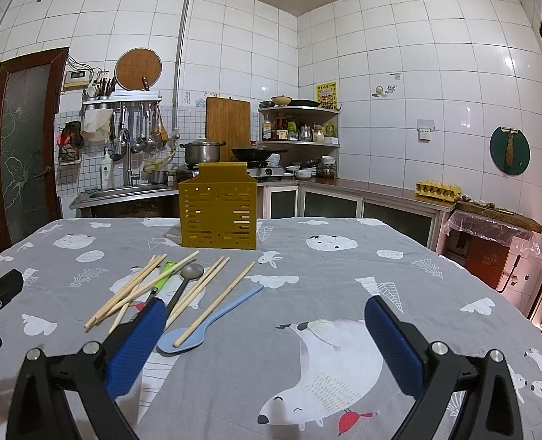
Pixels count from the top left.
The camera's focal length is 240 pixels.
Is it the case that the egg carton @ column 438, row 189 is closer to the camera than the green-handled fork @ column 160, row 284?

No.

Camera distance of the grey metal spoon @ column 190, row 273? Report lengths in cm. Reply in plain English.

33.8 centimetres or so.

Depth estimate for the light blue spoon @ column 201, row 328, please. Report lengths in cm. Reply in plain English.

Estimated at 23.2 centimetres.

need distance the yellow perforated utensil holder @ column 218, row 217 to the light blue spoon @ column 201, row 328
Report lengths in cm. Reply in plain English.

25.0 centimetres

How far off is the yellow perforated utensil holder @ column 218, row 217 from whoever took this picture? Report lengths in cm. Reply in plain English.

44.9 centimetres from the camera.

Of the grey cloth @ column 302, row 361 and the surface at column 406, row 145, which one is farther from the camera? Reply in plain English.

The farther one is the surface at column 406, row 145.

